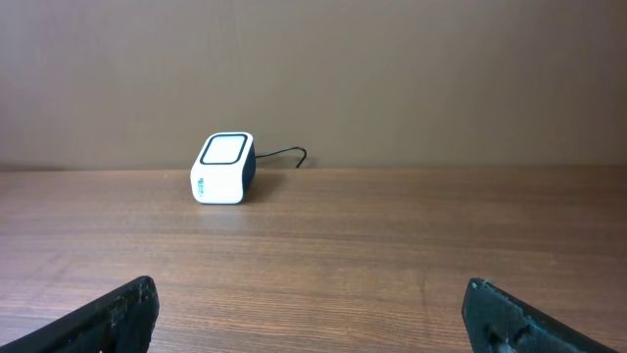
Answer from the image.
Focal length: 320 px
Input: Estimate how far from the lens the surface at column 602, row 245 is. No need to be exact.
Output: around 0.37 m
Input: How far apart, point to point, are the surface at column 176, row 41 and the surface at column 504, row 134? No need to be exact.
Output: around 0.62 m
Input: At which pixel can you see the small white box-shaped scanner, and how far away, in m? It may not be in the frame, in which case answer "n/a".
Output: column 221, row 168, 0.51 m
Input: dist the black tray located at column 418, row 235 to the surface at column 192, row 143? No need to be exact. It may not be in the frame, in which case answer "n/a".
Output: n/a
